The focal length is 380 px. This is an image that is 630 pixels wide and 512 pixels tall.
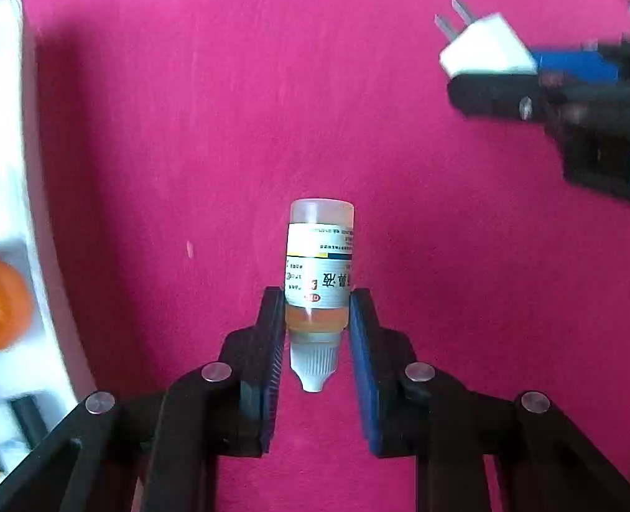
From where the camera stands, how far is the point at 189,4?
0.627 ft

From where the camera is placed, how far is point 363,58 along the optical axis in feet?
0.665

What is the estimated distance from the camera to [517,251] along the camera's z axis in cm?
20.1

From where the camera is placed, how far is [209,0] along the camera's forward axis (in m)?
0.194

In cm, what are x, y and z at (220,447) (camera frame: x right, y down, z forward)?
(-1.9, 4.0, 7.0)

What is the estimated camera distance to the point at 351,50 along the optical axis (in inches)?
7.97

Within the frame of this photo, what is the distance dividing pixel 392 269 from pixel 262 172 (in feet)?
0.265

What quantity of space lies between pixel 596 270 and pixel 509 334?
9.0 centimetres

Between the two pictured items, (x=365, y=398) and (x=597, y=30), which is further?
(x=597, y=30)

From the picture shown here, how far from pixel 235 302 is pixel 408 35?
0.192 m

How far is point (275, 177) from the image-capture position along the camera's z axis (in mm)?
186

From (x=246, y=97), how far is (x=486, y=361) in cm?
19.4

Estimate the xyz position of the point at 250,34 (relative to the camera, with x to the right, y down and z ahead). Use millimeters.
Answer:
(-38, -128, 194)

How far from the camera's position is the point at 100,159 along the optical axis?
0.173m

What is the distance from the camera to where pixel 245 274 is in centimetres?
17.8

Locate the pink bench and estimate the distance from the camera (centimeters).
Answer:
[256,65], 19.2 centimeters

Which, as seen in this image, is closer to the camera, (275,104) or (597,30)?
(275,104)

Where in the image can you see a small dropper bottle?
(319, 267)

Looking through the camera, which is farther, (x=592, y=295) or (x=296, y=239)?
(x=592, y=295)
